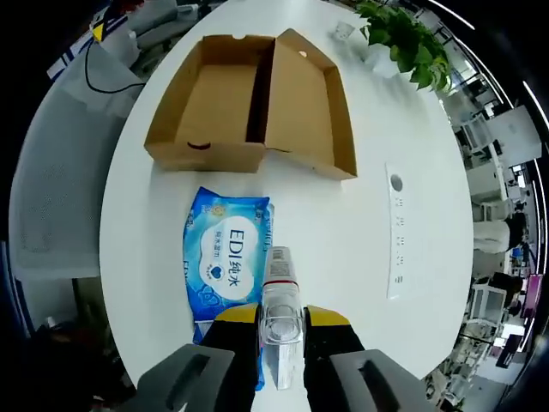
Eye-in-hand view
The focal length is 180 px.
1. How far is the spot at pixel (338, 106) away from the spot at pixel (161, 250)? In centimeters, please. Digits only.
40.5
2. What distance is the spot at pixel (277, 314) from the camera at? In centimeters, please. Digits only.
9.9
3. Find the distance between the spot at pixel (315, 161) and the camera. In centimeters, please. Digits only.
21.0
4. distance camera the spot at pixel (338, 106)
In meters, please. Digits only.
0.294
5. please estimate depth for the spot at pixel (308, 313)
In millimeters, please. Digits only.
93
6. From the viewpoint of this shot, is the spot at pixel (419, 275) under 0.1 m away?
No
